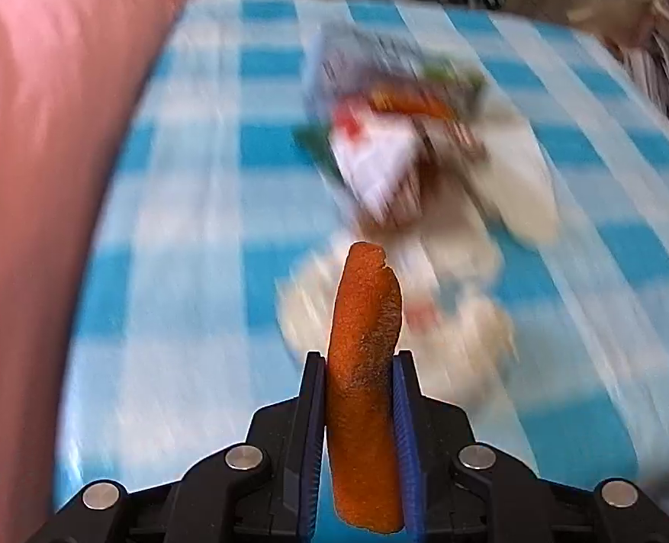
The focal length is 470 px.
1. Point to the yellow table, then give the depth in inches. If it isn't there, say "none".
none
2. How far does the blue-checked table at column 175, row 242 lie from the point of view of this shot? Tell me briefly. If it isn't there, say "none".
Roughly 9.4in from the viewpoint.
